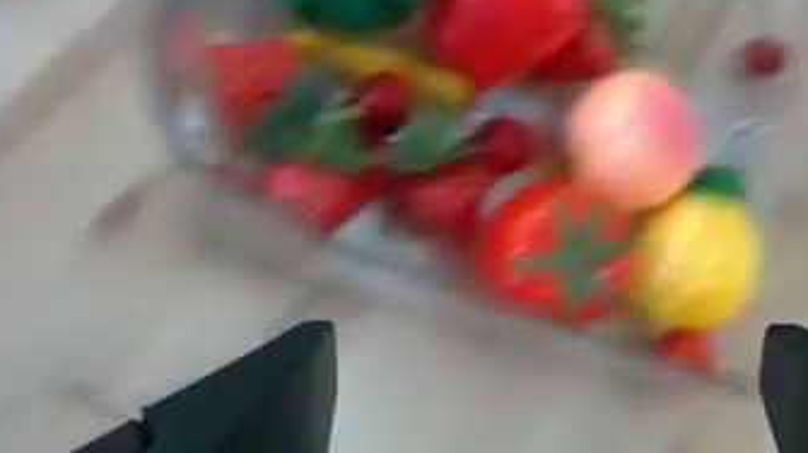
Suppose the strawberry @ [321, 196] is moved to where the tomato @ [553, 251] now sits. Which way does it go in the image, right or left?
Right.
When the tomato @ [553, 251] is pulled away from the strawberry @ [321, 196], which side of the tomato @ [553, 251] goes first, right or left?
Right.
